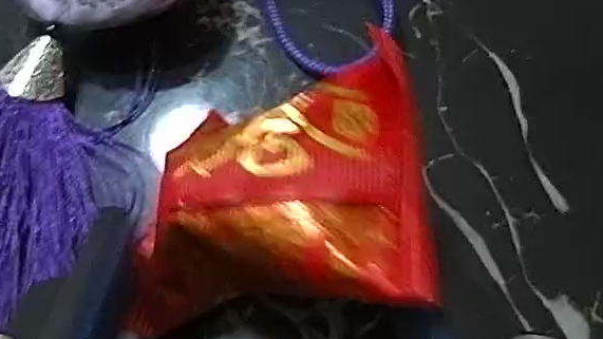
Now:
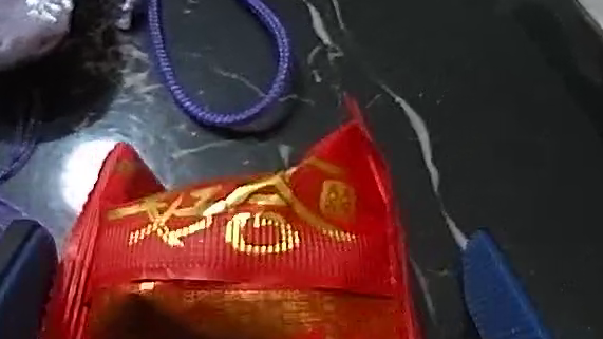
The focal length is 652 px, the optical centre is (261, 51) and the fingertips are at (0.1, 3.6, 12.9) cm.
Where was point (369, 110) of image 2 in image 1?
[465, 64]
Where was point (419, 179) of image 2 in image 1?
[509, 127]
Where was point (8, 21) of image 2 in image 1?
out of view
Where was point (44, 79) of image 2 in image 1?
[160, 33]
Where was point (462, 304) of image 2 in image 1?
[545, 245]
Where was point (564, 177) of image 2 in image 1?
out of view
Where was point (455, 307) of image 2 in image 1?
[540, 248]
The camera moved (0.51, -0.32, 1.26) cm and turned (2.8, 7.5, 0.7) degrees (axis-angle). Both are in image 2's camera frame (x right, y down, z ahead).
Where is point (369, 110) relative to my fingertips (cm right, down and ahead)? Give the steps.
Same point in image 1: (465, 64)
Lens distortion: small
With the camera's turn undone = (465, 64) rotated by (-2.8, -7.5, -0.7) degrees = (375, 93)
Disparity in y = 93 − 110 = -17 px
Pixels from centre = 93 − 51 = 42 px
Depth = (focal length × move down − pixels from centre × move ahead) ÷ disparity = (652 × (-0.32) − 42 × 1.26) ÷ (-17) = (-208.64 − 52.92) ÷ (-17) = -261.56 ÷ (-17) = 15.4 cm
Right of the camera = (x − centre x) × depth ÷ focal length = (369 − 261) × 15.4 ÷ 652 = 2.6 cm
Down from the camera = (y − centre y) × depth ÷ focal length = (110 − 51) × 15.4 ÷ 652 = 1.4 cm
From the fingertips = (right, down, depth) − fingertips = (2.6, 1.4, 15.4) − (0.1, 3.6, 12.9) = (2.5, -2.2, 2.5) cm
Is that point where the fingertips would close? no
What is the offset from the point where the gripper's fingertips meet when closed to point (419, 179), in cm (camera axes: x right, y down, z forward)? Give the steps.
Same point in image 1: (509, 127)
Lens distortion: noticeable, but triangulation still works here
With the camera's turn undone = (509, 127) rotated by (-2.8, -7.5, -0.7) degrees = (418, 153)
Disparity in y = 153 − 179 = -26 px
Pixels from centre = 153 − 51 = 102 px
Depth = (focal length × move down − pixels from centre × move ahead) ÷ disparity = (652 × (-0.32) − 102 × 1.26) ÷ (-26) = (-208.64 − 128.52) ÷ (-26) = -337.16 ÷ (-26) = 13.0 cm
Right of the camera ≈ 3.3 cm
Down from the camera ≈ 2.6 cm
From the fingertips = (right, down, depth) − fingertips = (3.3, 2.6, 13.0) − (0.1, 3.6, 12.9) = (3.2, -1.0, 0.1) cm
Is that point where the fingertips would close? maybe
